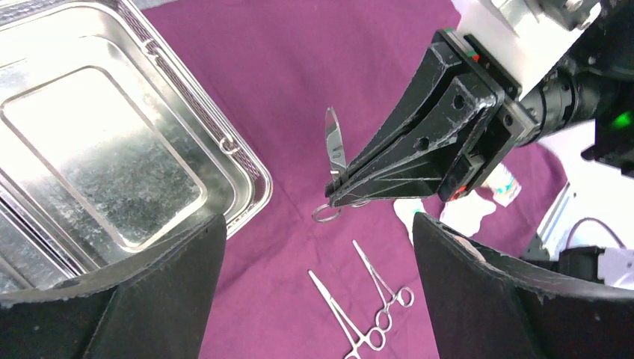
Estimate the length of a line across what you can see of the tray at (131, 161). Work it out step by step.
True span ≈ 17.2 cm
Opposite edges: (11, 207), (183, 66)
Span in pixels = √((183 - 11)² + (207 - 66)²) = 222 px
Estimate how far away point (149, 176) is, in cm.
31.9
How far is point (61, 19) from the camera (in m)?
0.277
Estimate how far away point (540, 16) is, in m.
0.139
